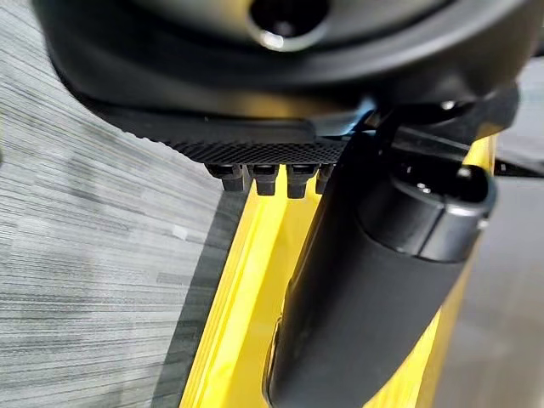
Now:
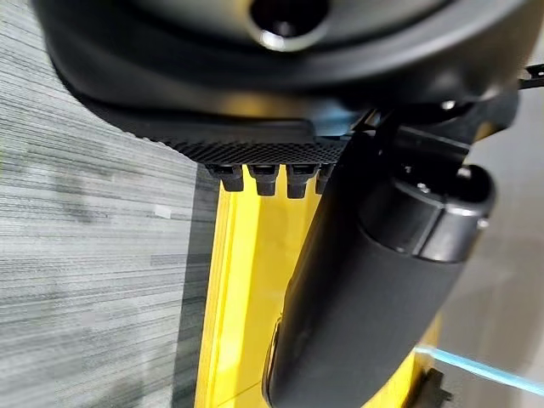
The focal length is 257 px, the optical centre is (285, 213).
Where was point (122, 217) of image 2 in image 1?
[141, 232]
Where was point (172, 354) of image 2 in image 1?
[155, 377]
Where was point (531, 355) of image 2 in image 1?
out of view
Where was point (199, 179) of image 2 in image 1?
[220, 207]
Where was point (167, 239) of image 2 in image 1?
[177, 258]
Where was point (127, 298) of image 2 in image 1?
[125, 312]
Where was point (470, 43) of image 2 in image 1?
on the gripper
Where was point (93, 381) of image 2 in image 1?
[73, 392]
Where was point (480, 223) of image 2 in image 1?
on the gripper
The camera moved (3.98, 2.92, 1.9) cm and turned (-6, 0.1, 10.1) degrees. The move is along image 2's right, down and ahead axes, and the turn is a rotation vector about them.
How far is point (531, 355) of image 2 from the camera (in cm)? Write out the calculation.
Same point in image 1: out of view, so can't triangulate
Depth by eye ≈ 81.1 cm
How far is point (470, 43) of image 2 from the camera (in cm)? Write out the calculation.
Same point in image 1: it moves with the camera, so can't triangulate
Depth by eye ≈ 4.1 cm
